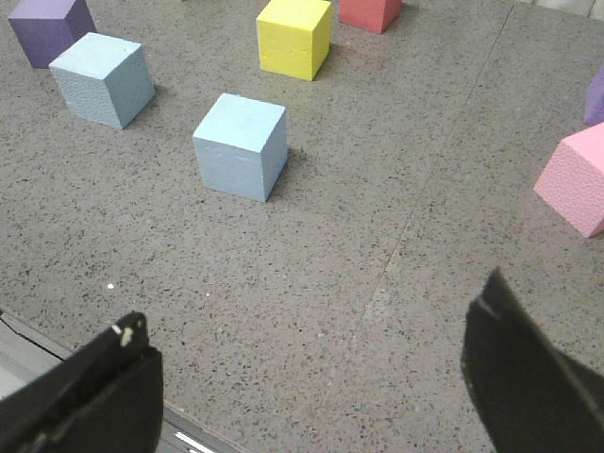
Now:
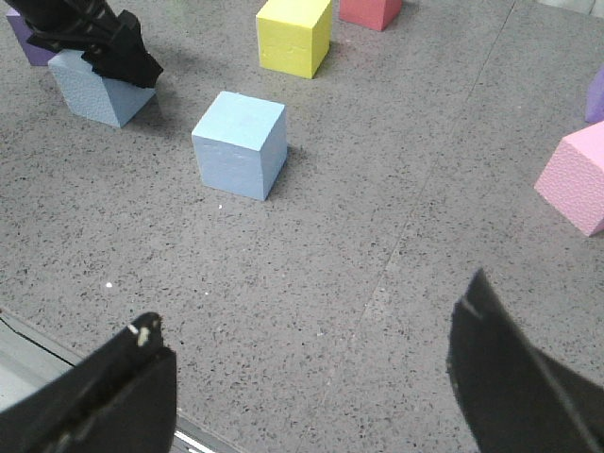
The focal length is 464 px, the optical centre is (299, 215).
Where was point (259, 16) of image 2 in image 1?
[259, 19]
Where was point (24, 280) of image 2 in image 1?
[26, 281]
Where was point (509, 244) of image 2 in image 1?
[508, 246]
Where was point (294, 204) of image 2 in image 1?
[295, 205]
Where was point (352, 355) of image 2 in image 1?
[353, 355]
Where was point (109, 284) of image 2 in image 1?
[110, 285]
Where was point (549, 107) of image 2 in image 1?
[548, 109]
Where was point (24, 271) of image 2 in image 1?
[26, 272]
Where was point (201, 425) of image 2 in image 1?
[203, 425]
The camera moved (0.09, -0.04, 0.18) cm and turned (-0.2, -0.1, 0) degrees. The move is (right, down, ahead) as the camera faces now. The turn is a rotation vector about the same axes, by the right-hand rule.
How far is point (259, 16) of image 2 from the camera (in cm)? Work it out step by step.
In image 1: (259, 19)
Lens distortion: small
Corrected for the turn = (259, 19) rotated by (0.2, 0.1, 0) degrees = (260, 17)
Shift in x = 260 − 259 = 1 px, too small to triangulate
Estimated depth ≈ 47.4 cm
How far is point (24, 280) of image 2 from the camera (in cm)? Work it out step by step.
In image 1: (26, 281)
Lens distortion: small
Corrected for the turn = (26, 281) rotated by (0.2, 0.1, 0) degrees = (27, 279)
Shift in x = 27 − 24 = 3 px, too small to triangulate
Estimated depth ≈ 35.1 cm
